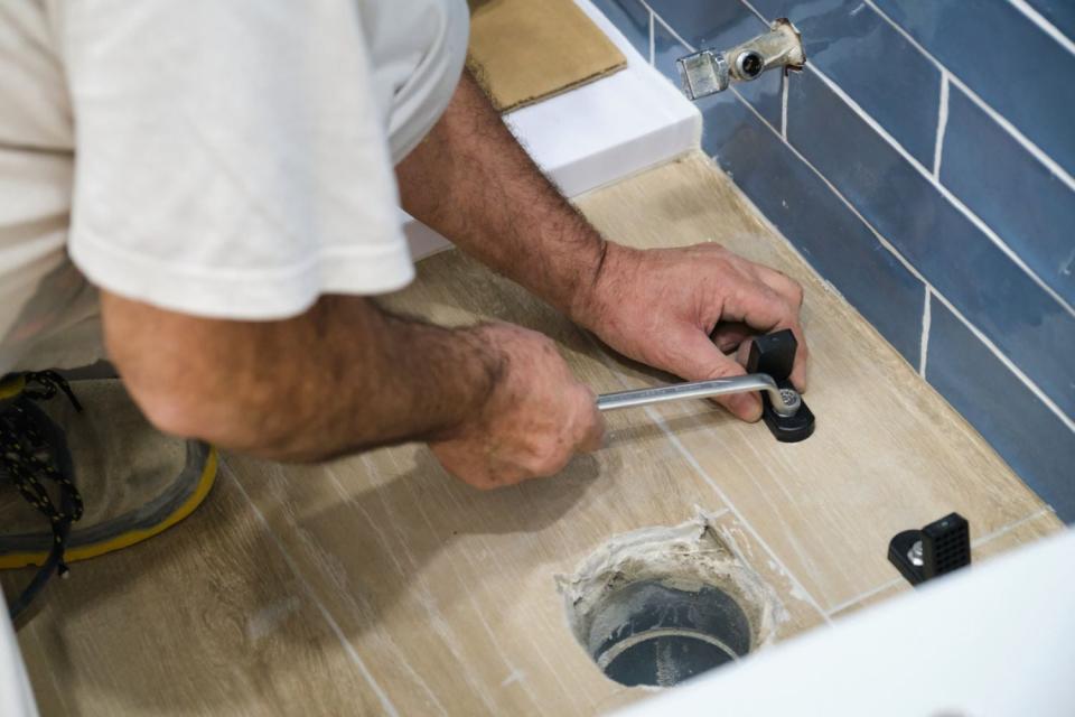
Physically, the black plastic clip at column 781, row 372 is about 0.07 meters in length.
Lengthwise, the wall pipe fitting at column 742, row 61 comes in at around 0.08 meters.
Edge to edge, the chrome wrench shaft at column 704, row 391 spans 0.01 meters.
The camera sees the wall pipe fitting at column 742, row 61 at a depth of 1.32 meters.
